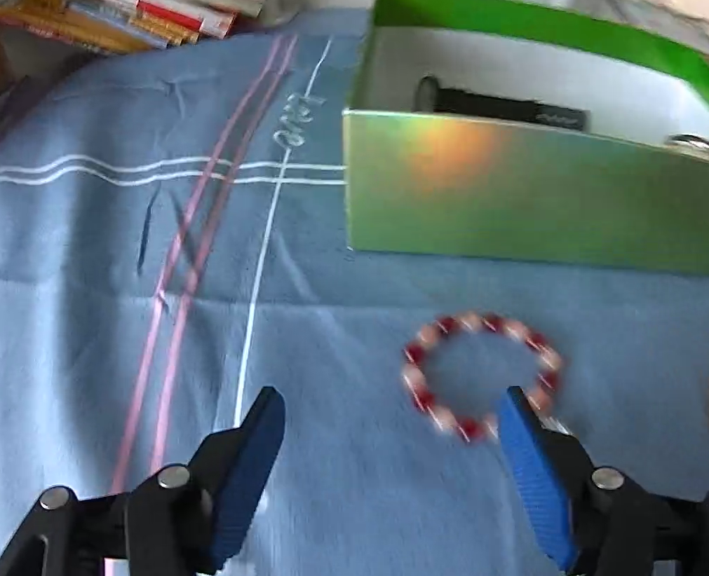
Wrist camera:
Length of the straight line joining the black cylinder at <494, 105> and the green box at <564, 204> (inches)? Round it.
5 in
What depth would a depth sensor at the camera report for the green box at <564, 204> (inches)? Round it.
6 in
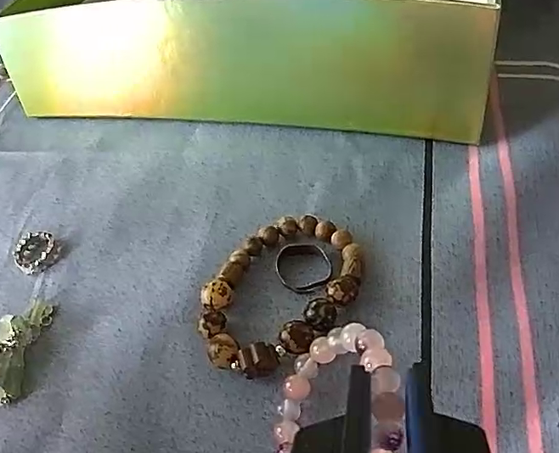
Length of the straight line joining the spot at pixel <88, 82> and the spot at pixel <63, 448> (inches)? Round it.
8 in
What depth would a depth sensor at the camera report for the spot at pixel <317, 451> (inches)? Round it.
3 in
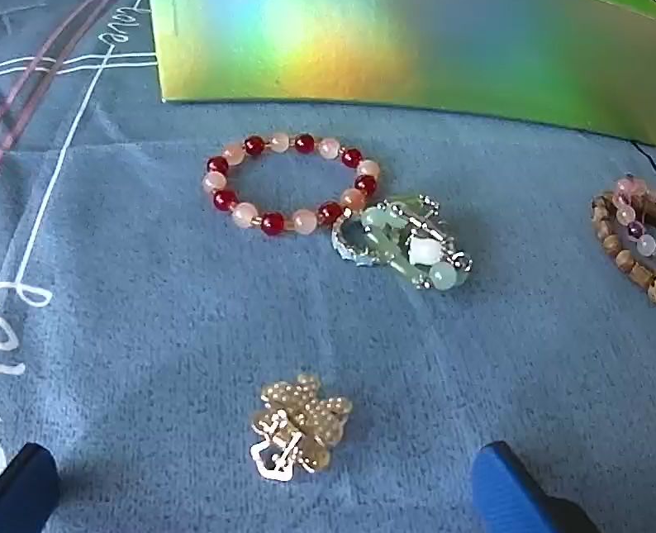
Length of the straight line joining the spot at pixel <370, 440> and the open green holographic box at <425, 35> (inches)? Round it.
6 in
What depth would a depth sensor at the camera report for the spot at pixel <35, 77> (inches)? Round it.
9 in
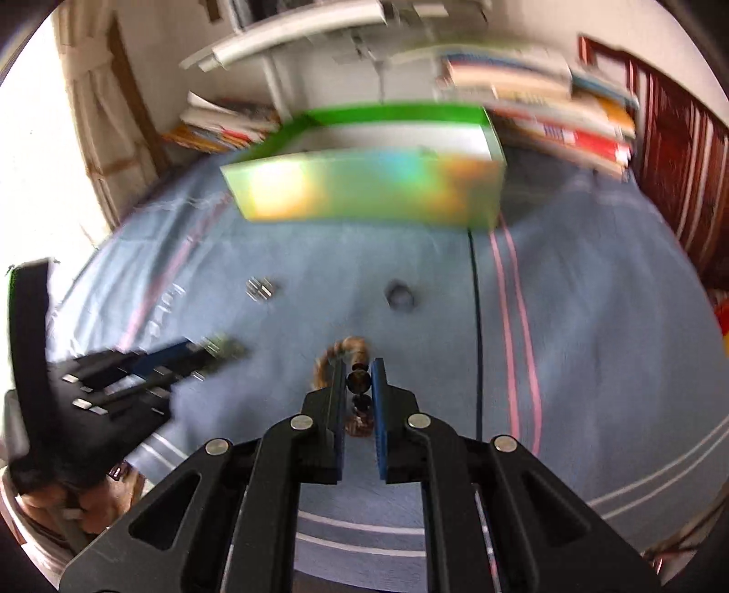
Length of the straight line joining the spot at pixel <408, 420> and the spot at pixel <275, 283> (inches)? Round it.
7 in
What depth would a depth sensor at the camera report for the spot at pixel <440, 496> (inches)? Round it.
2 in
